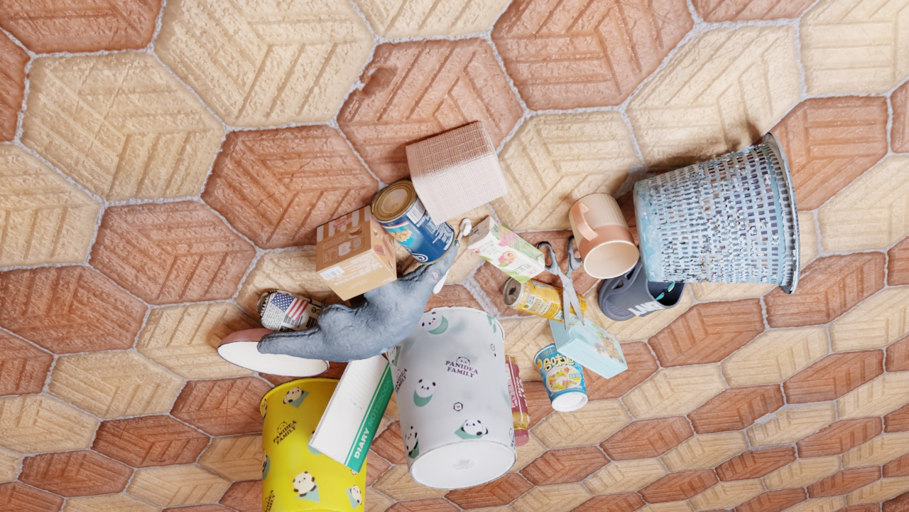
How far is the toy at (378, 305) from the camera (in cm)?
103.4
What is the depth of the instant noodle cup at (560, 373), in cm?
128.9
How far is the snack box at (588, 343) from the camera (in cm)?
123.7
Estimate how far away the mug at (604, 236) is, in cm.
97.8
